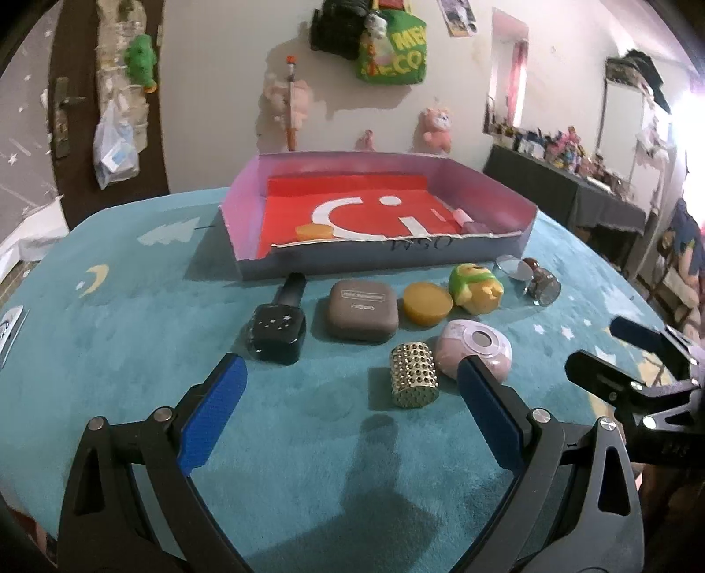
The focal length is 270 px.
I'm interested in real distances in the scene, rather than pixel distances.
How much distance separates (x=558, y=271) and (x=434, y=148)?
1.258 meters

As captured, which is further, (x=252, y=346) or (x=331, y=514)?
(x=252, y=346)

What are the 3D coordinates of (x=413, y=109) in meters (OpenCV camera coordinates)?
(0.320, -0.873, 1.160)

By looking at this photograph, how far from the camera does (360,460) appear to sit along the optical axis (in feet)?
0.370

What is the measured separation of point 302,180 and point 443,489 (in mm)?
387

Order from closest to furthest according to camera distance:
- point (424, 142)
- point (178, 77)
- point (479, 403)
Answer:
point (479, 403) → point (178, 77) → point (424, 142)

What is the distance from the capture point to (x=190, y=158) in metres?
1.105

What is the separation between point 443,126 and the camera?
1137 mm

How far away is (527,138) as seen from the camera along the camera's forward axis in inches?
47.90

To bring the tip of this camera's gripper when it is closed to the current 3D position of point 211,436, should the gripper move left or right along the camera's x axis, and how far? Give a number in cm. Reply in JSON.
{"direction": "left", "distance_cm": 4.7}

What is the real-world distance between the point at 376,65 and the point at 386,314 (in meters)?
1.169

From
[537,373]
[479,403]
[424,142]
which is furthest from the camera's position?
[424,142]

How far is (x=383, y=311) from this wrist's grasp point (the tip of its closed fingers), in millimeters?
53

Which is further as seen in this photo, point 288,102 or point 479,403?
point 288,102

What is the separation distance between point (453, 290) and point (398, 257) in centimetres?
5.7

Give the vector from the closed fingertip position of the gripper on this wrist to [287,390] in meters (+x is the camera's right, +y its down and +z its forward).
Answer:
(-0.036, 0.027, 0.013)

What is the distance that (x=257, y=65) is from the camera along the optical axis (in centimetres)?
90.3

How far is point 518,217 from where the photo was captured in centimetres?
27.3

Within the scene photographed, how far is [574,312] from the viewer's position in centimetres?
20.5

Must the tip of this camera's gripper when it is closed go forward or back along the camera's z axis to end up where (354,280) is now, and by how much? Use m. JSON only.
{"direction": "forward", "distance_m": 0.069}

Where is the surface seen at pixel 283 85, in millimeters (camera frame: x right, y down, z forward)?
(-296, -870, 954)

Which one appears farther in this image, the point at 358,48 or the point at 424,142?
the point at 424,142

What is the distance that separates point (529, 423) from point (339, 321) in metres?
0.126

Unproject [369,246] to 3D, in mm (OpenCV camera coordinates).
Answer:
(15, -27, 211)

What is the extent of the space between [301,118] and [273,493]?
4.146ft

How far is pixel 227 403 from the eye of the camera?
90 millimetres

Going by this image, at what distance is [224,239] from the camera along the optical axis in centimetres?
27.6
